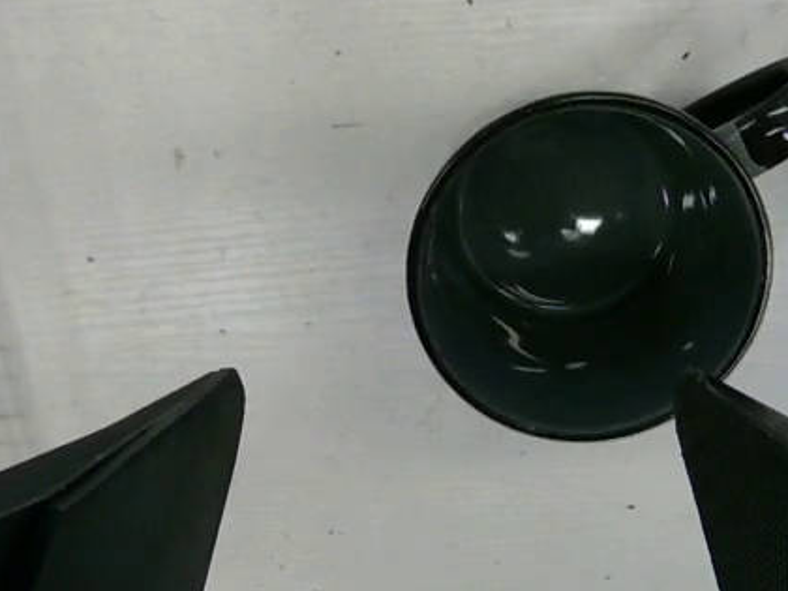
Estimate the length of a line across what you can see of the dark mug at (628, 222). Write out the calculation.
True size ≈ 8.3 cm
Edges: (607, 93), (662, 419)
Size in pixels = √((662 − 607)² + (419 − 93)²) = 331 px
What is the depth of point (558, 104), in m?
0.171
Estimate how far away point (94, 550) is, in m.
0.091
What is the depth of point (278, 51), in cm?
25.2
